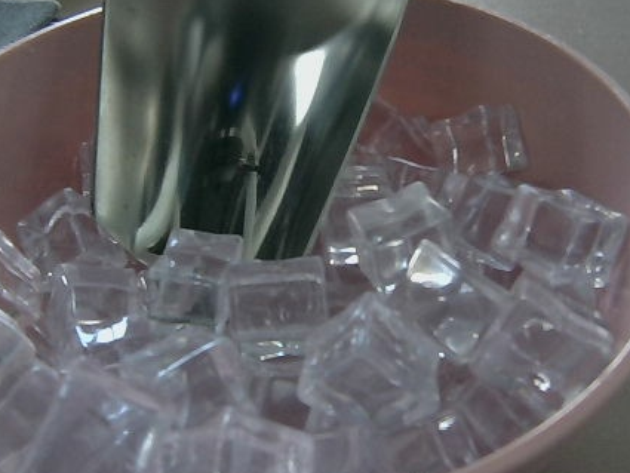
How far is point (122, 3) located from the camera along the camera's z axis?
0.674 feet

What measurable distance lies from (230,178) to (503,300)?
81mm

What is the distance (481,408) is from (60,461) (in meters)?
0.09

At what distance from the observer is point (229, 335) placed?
0.18 m

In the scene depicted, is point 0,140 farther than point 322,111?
Yes

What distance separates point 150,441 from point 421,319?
0.233 feet

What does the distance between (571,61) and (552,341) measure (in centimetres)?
9.3

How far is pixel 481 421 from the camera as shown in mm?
155

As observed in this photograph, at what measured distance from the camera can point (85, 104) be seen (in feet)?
0.80

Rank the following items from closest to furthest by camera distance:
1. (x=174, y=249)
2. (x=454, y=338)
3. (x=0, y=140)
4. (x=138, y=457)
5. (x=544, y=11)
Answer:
1. (x=138, y=457)
2. (x=454, y=338)
3. (x=174, y=249)
4. (x=0, y=140)
5. (x=544, y=11)

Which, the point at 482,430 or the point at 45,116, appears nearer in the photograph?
the point at 482,430

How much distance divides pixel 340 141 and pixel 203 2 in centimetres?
5.4

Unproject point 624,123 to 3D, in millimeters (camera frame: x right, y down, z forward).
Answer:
(87, -32, 192)

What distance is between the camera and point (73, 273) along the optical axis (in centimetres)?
19.0

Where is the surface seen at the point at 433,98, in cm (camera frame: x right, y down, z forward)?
(4.4, -5.1, 25.2)

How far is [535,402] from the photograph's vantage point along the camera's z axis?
15.7cm

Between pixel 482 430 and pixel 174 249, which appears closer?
pixel 482 430

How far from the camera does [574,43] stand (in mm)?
398

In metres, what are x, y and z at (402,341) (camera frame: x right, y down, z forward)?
(0.021, 0.026, 0.169)

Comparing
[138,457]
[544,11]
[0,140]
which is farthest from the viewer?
[544,11]

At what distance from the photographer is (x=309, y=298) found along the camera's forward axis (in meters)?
0.18

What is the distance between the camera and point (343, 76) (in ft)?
0.61

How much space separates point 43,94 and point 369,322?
0.14 meters
